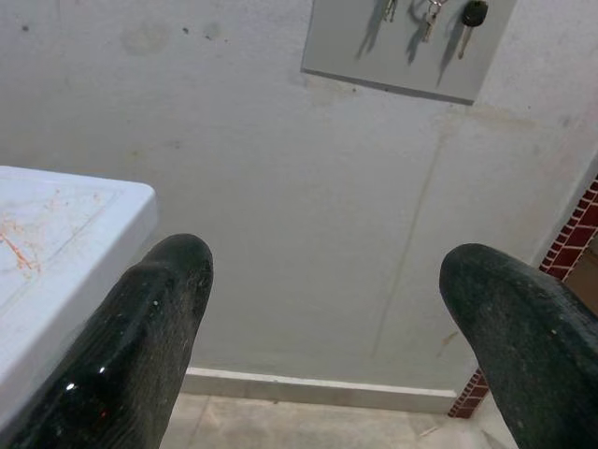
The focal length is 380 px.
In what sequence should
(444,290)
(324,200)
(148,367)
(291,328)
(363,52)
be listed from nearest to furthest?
(148,367), (444,290), (363,52), (324,200), (291,328)

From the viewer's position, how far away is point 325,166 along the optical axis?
0.701m

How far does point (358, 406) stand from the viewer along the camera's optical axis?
102.7 cm

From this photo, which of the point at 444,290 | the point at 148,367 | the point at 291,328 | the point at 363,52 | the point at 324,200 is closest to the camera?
the point at 148,367

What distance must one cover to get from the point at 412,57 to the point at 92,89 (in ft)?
1.718

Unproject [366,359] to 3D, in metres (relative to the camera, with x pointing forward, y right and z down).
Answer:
(0.952, 0.163, 0.350)

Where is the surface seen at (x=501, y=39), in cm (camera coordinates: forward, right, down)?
(59.8, 31.5, -28.4)

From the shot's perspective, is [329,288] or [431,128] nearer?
[431,128]

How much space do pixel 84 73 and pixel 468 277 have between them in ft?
2.306

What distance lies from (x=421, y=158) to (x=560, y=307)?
668 mm

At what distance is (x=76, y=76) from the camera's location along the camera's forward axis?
61.8 cm

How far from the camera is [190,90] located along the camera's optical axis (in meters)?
0.630

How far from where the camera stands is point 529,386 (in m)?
0.068

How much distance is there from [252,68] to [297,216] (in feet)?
0.929

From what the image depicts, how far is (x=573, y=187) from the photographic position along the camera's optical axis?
2.429 ft

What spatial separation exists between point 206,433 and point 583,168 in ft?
3.265

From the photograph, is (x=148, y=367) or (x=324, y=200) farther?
(x=324, y=200)

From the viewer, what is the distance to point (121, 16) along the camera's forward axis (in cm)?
57.7

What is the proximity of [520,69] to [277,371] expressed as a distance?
833 mm

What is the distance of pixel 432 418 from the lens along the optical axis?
104.3 cm

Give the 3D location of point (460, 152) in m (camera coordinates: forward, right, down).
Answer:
(0.693, 0.289, -0.124)

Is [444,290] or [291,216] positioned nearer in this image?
[444,290]

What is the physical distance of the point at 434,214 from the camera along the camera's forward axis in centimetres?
75.9
